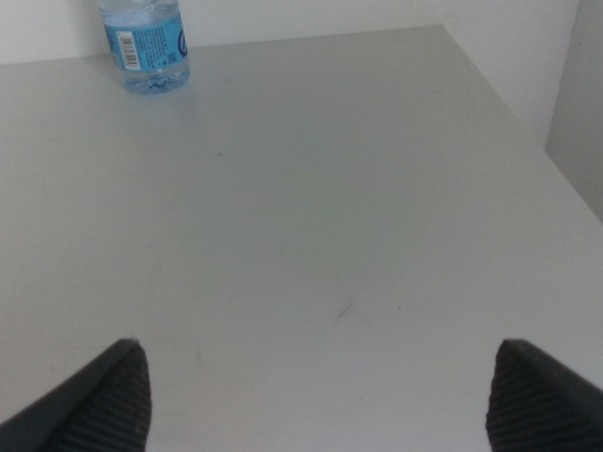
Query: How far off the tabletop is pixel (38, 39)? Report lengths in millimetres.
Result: 22
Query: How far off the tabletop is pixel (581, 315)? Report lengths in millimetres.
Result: 0
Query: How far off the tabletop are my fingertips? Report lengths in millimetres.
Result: 122
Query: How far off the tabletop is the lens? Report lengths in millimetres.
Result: 220
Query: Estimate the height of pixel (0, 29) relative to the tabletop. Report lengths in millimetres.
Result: 35
